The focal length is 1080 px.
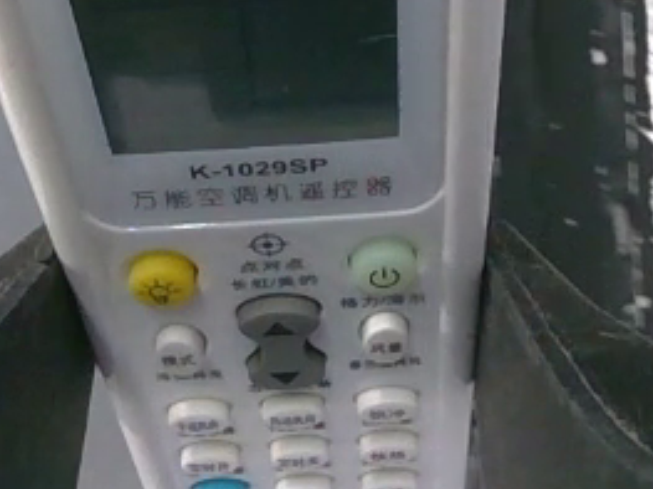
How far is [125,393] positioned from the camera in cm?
14.2

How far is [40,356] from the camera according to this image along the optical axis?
0.383 feet

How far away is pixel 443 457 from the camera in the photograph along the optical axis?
0.158 metres

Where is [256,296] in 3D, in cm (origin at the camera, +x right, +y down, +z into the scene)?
(-0.8, 0.6, 12.7)

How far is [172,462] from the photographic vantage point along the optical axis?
0.519ft

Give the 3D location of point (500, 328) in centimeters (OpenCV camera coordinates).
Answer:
(1.9, 0.9, 12.3)

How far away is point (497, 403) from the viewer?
0.126m

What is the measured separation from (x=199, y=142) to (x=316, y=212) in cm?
1.6

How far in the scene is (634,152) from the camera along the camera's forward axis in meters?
0.335

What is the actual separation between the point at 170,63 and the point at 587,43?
0.885 ft

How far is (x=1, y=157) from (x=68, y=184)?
1.537ft

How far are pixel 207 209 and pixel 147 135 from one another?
0.012 m

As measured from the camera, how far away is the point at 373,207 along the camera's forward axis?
0.379 ft

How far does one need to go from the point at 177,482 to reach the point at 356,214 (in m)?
0.065

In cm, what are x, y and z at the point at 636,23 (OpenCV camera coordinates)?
(9.8, -7.0, 33.4)

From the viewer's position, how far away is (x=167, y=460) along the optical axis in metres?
0.157

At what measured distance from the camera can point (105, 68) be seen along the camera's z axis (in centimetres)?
9.9
